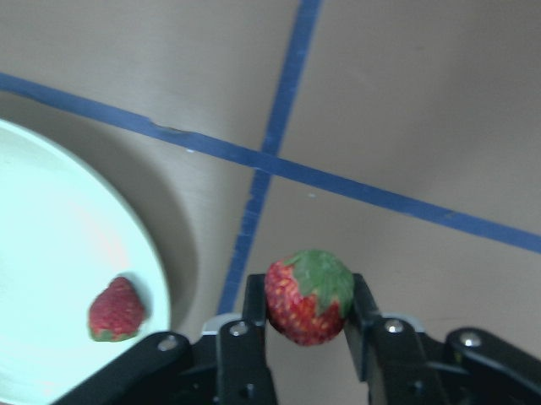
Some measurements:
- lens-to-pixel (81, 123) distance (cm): 20.6
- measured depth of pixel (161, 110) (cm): 20.0
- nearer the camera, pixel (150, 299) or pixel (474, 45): pixel (474, 45)
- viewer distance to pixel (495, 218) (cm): 20.7
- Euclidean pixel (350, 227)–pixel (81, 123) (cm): 15.3
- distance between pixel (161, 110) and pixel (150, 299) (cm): 11.0
